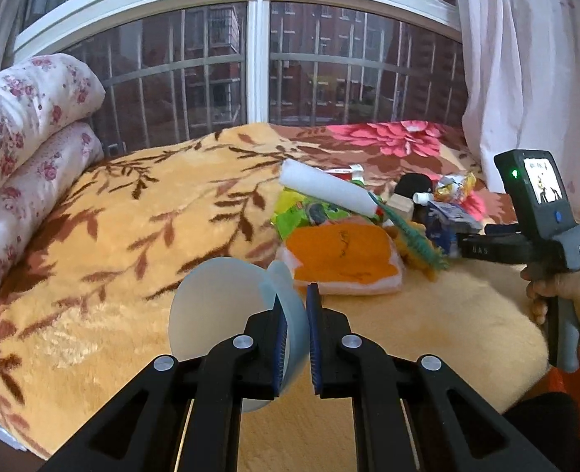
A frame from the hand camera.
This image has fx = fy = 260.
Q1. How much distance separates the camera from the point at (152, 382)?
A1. I'd say 0.056m.

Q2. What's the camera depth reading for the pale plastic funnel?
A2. Approximately 0.107m.

